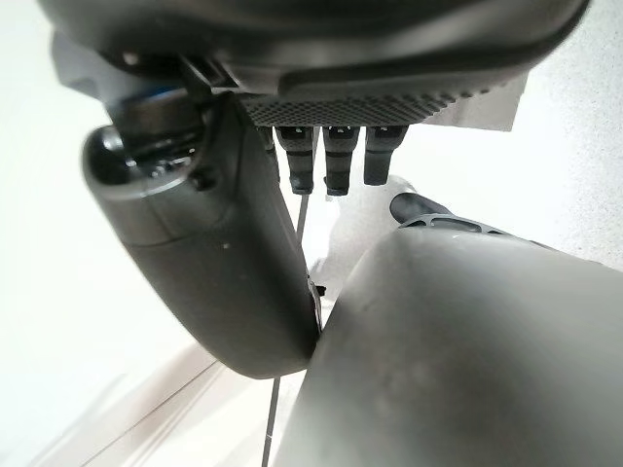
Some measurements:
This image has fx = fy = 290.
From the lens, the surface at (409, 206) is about 56.7 centimeters away.
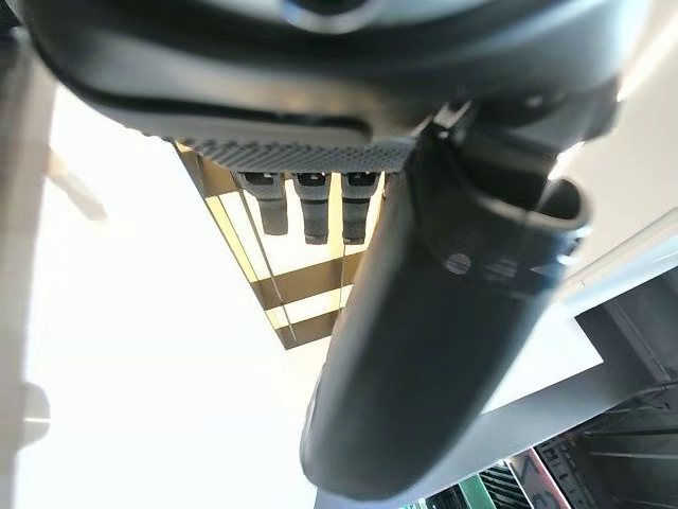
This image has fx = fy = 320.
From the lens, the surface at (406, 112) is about 5.3 centimeters away.
